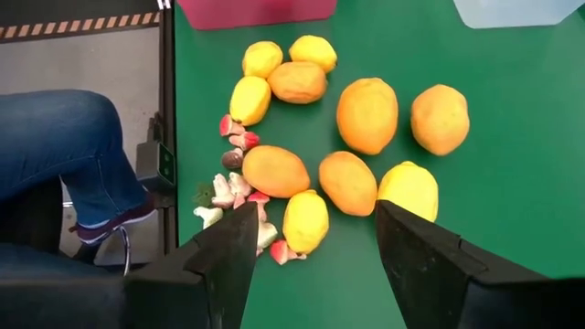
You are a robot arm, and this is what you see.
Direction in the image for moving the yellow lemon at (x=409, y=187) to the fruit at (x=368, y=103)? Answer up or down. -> Up.
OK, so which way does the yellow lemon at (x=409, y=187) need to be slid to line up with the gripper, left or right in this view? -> Left.
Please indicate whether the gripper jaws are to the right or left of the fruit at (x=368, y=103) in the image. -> Left.
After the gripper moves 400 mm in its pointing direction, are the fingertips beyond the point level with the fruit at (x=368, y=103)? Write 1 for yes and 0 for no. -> 1
